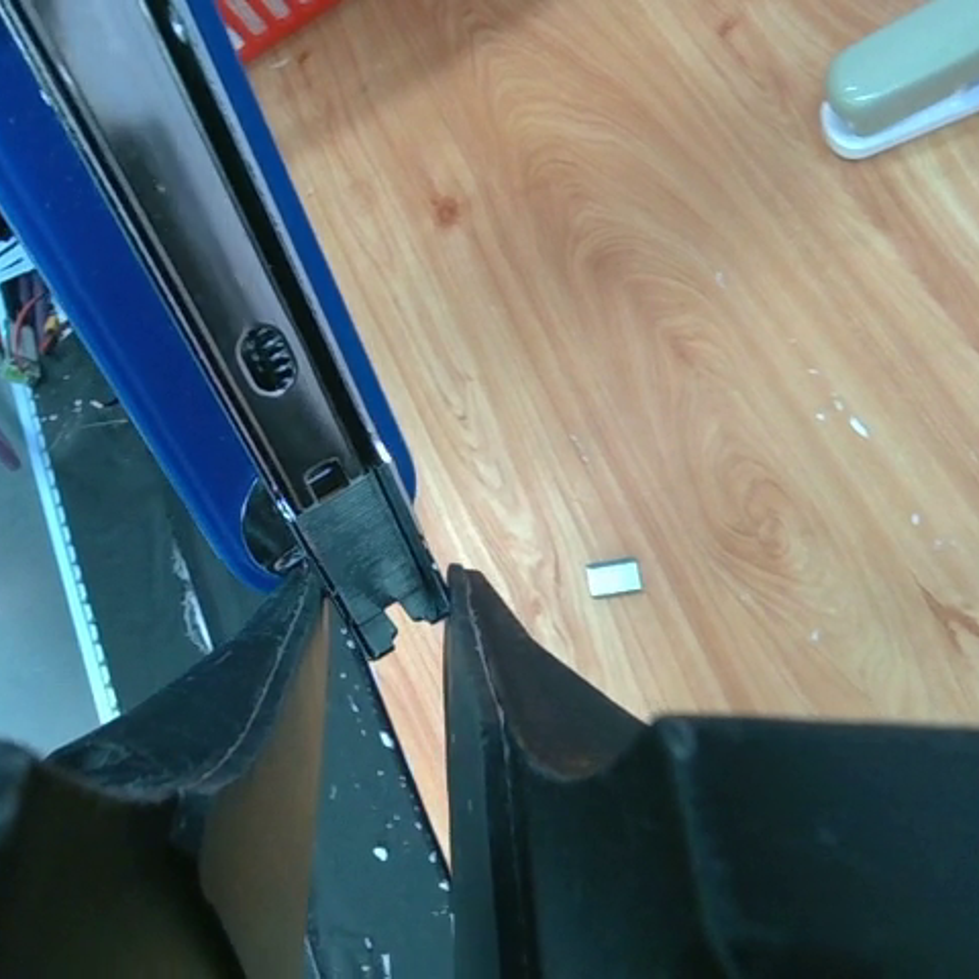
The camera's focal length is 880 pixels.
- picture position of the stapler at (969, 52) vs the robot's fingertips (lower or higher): higher
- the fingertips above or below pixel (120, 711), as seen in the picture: above
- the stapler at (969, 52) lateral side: right
